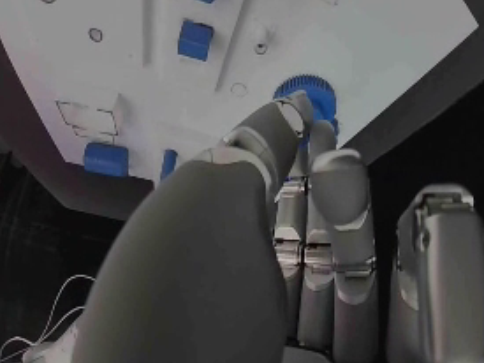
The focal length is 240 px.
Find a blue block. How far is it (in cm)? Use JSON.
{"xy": [196, 37], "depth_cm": 14.3}
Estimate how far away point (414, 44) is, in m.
0.15
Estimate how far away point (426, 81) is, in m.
0.18
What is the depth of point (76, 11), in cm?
12.7
